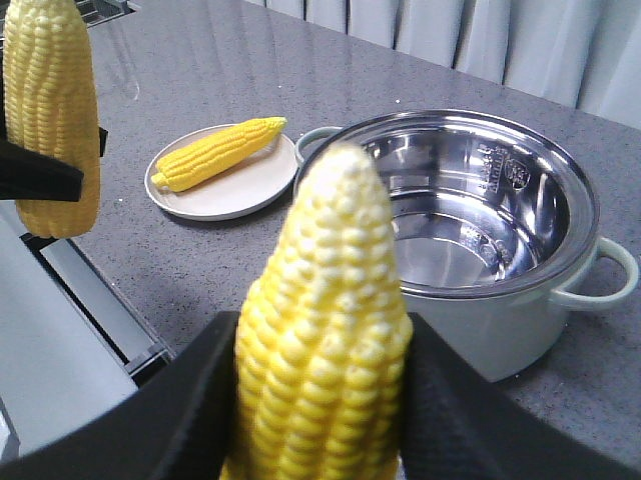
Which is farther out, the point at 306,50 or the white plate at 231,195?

point at 306,50

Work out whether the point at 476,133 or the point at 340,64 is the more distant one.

point at 340,64

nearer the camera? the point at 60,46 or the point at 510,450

point at 510,450

